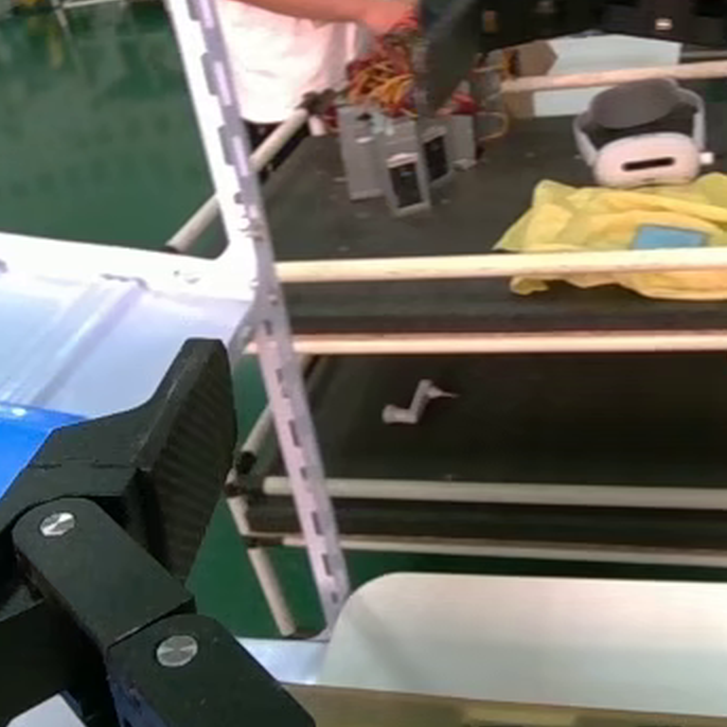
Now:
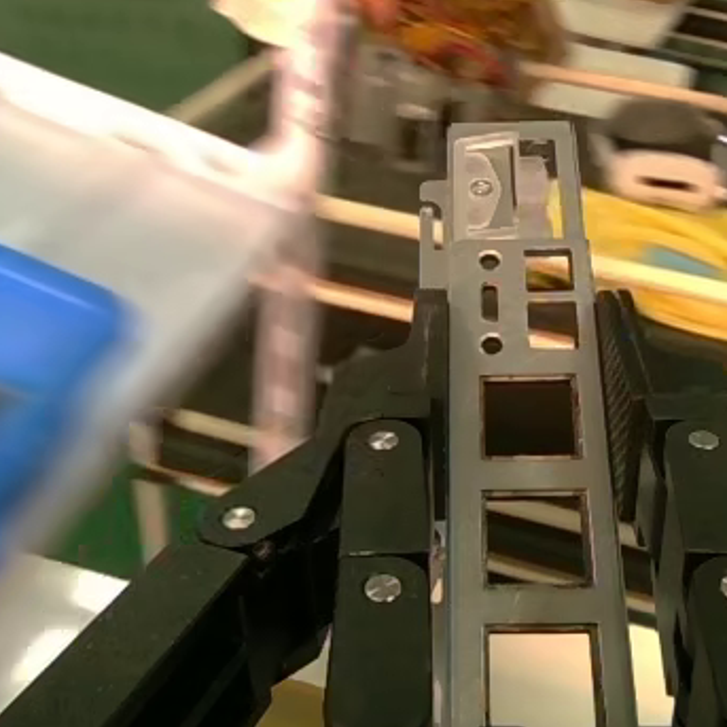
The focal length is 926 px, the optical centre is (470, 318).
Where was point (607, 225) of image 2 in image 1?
[595, 218]
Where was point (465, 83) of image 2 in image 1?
[443, 119]
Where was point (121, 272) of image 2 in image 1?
[113, 389]
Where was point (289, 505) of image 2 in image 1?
on the gripper
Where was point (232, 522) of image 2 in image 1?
on the gripper
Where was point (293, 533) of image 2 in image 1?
on the gripper
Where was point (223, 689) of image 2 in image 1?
on the gripper
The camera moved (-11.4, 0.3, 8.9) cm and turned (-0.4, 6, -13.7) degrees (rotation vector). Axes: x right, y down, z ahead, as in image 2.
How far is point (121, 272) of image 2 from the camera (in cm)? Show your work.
Same point in image 1: (113, 389)
Lens distortion: small
Without the rotation = (113, 389) rotated by (0.4, -6, 13.7) degrees = (-9, 283)
Parallax in x = -9 - 121 = -130 px
Pixels from centre = -9 - 470 = -479 px
Depth = (focal length * move right - pixels from centre * move ahead) / parallax = (926 * (-11.4) - (-479) * 8.9) / (-130) = (-10556.4 - (-4263.1)) / (-130) = -6293.3 / (-130) = 48.4 cm
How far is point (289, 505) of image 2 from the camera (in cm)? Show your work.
Same point in image 1: it moves with the camera, so can't triangulate
Depth ≈ 10.9 cm
